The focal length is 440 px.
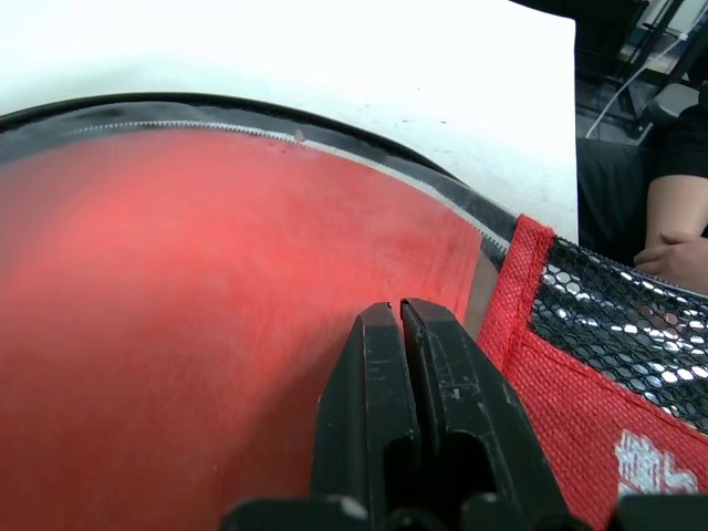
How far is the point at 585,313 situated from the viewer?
11.9cm

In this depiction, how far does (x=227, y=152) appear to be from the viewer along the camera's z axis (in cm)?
15.0

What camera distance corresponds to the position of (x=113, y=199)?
0.127 meters

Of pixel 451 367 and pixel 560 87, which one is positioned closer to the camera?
pixel 451 367

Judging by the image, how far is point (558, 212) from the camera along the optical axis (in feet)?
0.630

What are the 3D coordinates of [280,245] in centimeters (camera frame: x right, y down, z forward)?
(-2.1, -0.7, 12.5)

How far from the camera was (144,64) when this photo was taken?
0.205 meters

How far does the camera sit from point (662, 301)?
0.119 metres

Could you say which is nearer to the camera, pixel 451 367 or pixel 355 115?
pixel 451 367

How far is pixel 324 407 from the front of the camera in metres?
0.066

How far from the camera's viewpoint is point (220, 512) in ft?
0.239

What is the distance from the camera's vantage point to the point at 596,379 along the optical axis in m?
0.106

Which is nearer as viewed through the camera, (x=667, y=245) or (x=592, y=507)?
(x=592, y=507)

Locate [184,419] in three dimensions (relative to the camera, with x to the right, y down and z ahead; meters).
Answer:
(-0.035, 0.031, 0.090)

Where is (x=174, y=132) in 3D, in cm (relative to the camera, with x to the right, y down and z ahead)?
(-6.4, -4.8, 15.3)

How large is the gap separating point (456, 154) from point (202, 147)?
0.119 meters

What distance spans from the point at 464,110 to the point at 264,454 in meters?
0.214

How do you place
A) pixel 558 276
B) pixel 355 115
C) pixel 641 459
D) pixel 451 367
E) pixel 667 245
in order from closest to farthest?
pixel 451 367, pixel 641 459, pixel 558 276, pixel 355 115, pixel 667 245

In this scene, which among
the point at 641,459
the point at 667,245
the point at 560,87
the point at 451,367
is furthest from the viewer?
the point at 667,245

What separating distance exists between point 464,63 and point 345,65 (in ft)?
0.285

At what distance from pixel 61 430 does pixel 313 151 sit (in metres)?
0.113

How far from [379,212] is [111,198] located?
3.19 inches

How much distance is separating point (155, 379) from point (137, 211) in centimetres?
5.5
